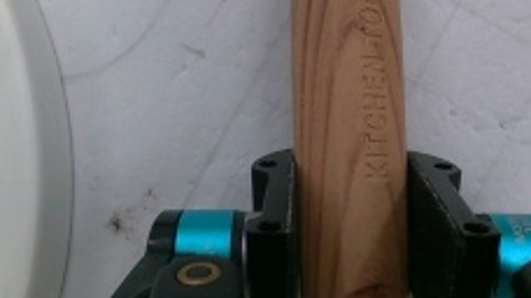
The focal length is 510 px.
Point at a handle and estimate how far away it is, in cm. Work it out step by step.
Pixel: (345, 66)
Endpoints: (296, 129), (403, 127)
Span in the image = sqrt((403 - 296)**2 + (129 - 127)**2) = 107 px
Real span ~ 1.7 cm
Distance from the camera = focal length * real span / span in the image = 510 * 1.7 / 107 = 8.1 cm
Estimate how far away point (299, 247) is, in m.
0.085
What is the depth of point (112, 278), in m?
0.113
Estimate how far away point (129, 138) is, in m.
0.113
